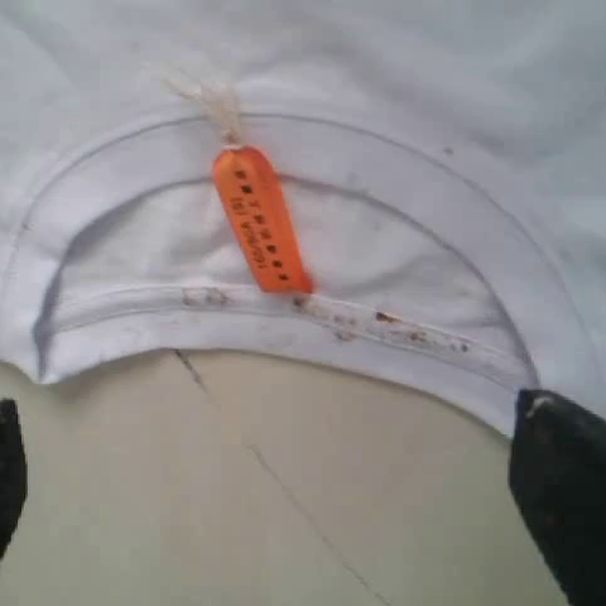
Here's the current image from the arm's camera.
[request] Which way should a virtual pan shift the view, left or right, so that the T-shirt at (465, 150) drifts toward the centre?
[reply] Right
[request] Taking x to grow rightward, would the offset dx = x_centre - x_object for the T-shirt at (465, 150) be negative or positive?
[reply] Negative
